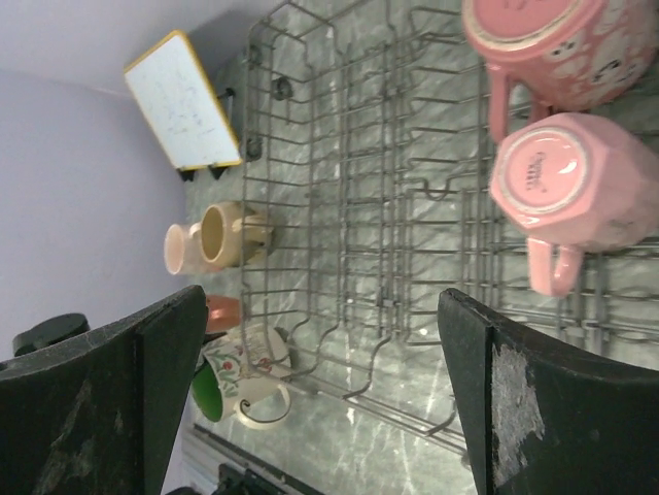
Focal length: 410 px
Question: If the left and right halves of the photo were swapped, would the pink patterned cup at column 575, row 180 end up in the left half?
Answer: yes

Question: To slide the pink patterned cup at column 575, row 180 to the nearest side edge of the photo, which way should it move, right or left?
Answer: right

